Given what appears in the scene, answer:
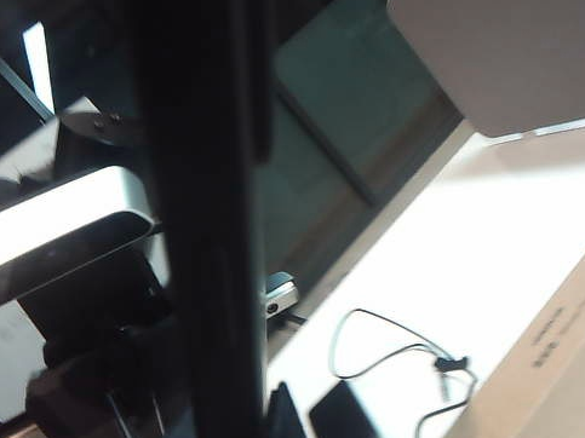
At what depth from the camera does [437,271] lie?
85.7cm

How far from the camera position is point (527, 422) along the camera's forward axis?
0.44 m

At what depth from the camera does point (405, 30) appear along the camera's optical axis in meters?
0.98

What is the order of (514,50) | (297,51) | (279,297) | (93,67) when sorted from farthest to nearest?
(297,51)
(93,67)
(514,50)
(279,297)

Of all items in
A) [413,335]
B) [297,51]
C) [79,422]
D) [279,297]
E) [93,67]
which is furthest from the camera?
[297,51]

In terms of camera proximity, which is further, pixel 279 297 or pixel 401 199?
pixel 401 199

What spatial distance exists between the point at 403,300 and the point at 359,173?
287.0cm

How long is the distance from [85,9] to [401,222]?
279.2cm

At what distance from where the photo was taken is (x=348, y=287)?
1.05 meters

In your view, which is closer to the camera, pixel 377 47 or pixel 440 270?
pixel 440 270

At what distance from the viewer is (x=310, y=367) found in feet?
2.98

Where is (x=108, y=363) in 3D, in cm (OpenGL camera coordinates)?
(-7.8, -6.1, -23.7)

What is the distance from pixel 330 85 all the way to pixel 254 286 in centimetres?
368.3

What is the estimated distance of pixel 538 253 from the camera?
28.07 inches

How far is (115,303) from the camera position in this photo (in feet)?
0.86

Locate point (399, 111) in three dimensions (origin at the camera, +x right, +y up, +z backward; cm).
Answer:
(73.5, 73.9, -375.9)

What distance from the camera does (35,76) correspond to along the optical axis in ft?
10.22

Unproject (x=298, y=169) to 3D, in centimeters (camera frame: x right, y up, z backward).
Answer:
(4.0, 32.1, -357.6)

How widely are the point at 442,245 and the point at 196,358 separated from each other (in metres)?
0.88

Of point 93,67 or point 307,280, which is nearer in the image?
point 93,67

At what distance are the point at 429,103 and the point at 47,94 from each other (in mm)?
2446

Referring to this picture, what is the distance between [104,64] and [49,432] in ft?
10.82

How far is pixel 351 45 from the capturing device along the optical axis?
12.008 feet
